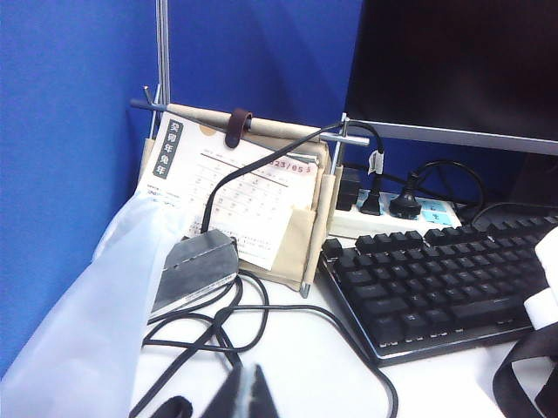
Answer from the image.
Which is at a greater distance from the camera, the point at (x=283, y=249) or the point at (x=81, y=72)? The point at (x=283, y=249) lies farther out.
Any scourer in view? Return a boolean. False
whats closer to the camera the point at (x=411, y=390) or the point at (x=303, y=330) the point at (x=411, y=390)
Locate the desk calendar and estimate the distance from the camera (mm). (x=243, y=199), 396 mm
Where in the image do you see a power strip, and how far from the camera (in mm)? (x=375, y=225), 479 mm
